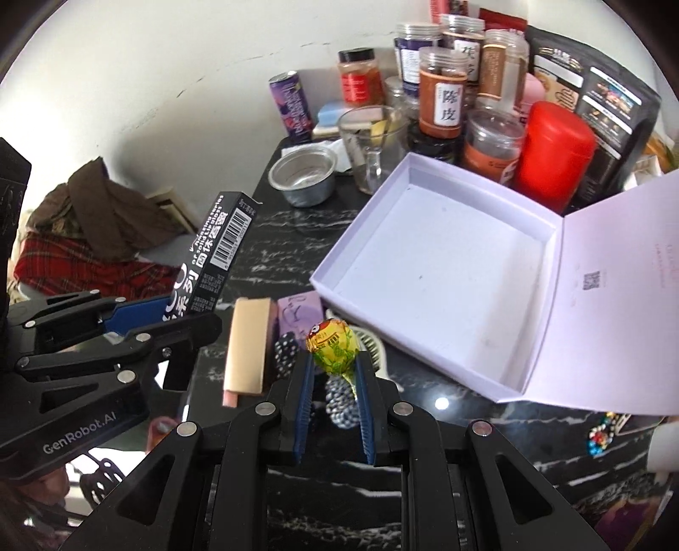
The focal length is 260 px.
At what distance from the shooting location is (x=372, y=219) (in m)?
0.30

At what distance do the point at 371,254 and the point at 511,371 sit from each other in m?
0.21

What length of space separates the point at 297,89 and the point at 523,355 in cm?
52.1

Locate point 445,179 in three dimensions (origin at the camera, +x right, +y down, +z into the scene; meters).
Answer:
(0.148, -0.145, 0.303)

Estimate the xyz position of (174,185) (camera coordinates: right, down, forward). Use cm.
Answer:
(-51.3, -33.2, 67.6)

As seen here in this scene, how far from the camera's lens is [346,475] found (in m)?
0.21

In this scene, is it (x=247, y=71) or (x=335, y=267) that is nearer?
(x=335, y=267)

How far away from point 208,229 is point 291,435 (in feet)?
0.36

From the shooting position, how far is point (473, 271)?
0.27 m

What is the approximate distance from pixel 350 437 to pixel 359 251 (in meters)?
0.21

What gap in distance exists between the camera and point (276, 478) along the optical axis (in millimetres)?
219

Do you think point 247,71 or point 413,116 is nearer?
point 413,116

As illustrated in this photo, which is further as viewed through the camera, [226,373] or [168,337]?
[226,373]

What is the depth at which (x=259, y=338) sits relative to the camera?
254 mm

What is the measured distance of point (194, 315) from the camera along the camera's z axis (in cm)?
11.8

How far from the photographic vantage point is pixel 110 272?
1.874 feet

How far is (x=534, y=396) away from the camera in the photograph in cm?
14.8

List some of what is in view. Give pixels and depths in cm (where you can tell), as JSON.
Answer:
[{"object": "dotted hair tie", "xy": [284, 348]}, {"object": "gold box", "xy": [248, 343], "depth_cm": 25.3}, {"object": "purple card", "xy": [299, 307], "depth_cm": 28.3}, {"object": "lollipop", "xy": [333, 350], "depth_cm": 11.7}, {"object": "open white box", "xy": [425, 276], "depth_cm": 28.3}]
